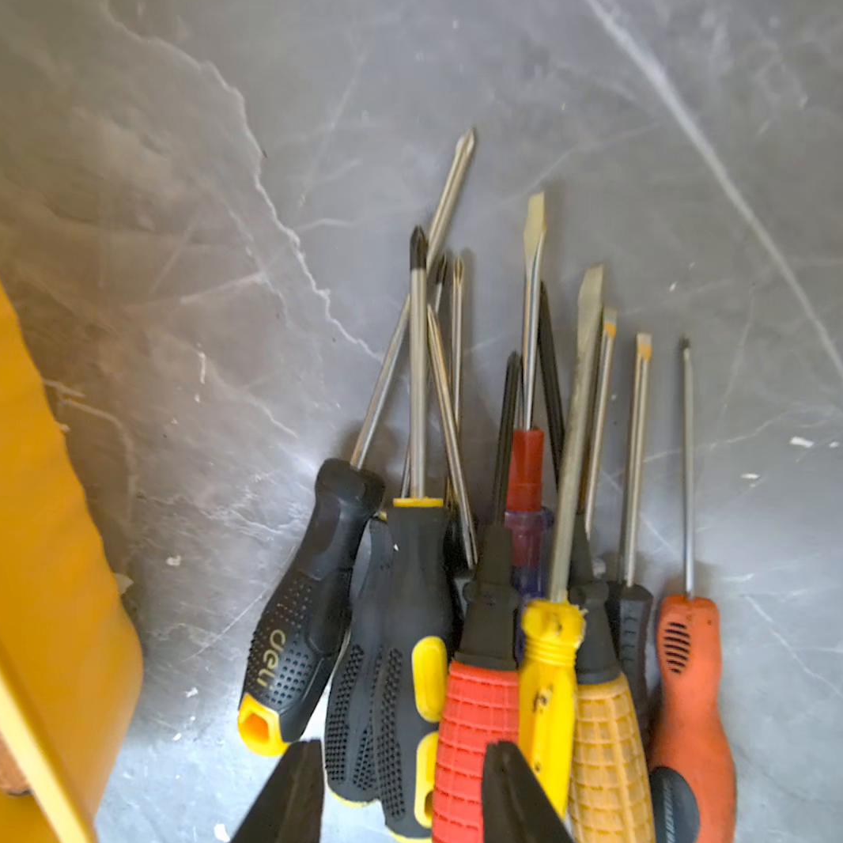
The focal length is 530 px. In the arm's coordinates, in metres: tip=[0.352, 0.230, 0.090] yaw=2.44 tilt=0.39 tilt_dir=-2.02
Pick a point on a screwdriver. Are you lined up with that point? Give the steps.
Screwdriver: pixel (689, 749)
Going straight down, the gripper lands at: (404, 655)
Gap right in the picture ≈ 0.082 m
Gap up in the picture ≈ -0.030 m
Picture right, in the arm's axes = (cos(yaw), sin(yaw)) = (cos(2.44), sin(2.44)) = (-0.764, 0.645)
Picture up, in the arm's axes = (-sin(yaw), cos(yaw)) = (-0.645, -0.764)
Move = gap right × picture right + gap up × picture up = 0.082 × (-0.764, 0.645) + (-0.030) × (-0.645, -0.764) = (-0.043, 0.076) m
New position = tip + move = (0.352, 0.230) + (-0.043, 0.076) = (0.309, 0.306) m
Distance to move = √((-0.043)² + 0.076²) = 0.087 m
Lined up (within 0.02 m)? 0.087 ≥ 0.02, so no
